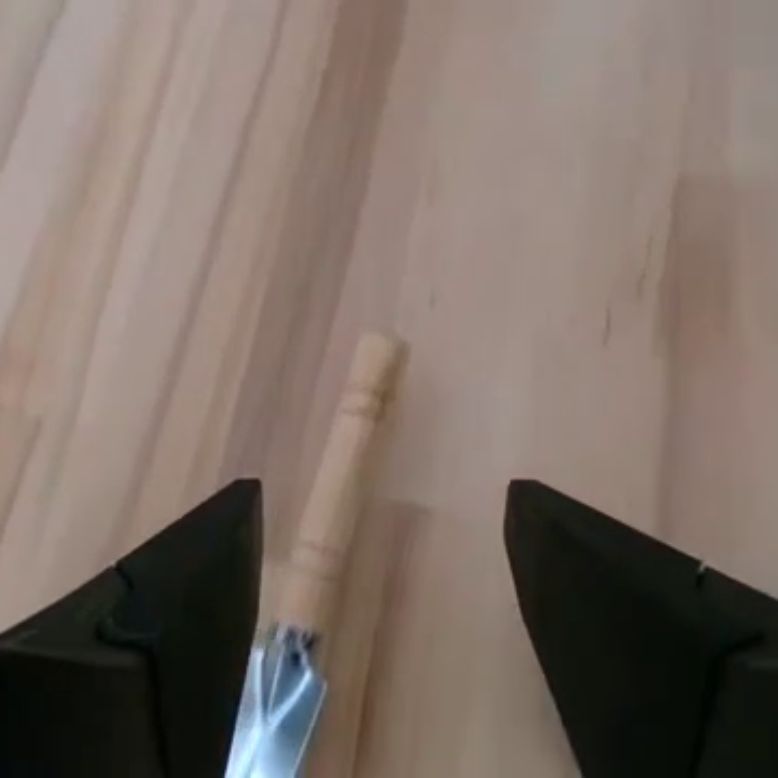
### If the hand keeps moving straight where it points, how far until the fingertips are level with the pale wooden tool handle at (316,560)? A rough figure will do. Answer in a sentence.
Moving straight along its axis, the tool tip reaches the level of the pale wooden tool handle at (316,560) after 9cm.

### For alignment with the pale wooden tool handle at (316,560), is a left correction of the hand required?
yes

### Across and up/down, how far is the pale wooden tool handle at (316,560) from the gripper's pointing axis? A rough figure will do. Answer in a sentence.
In the tool frame, pointing the fingers straight at the pale wooden tool handle at (316,560) calls for a shift of 1cm to the left and 6cm down.

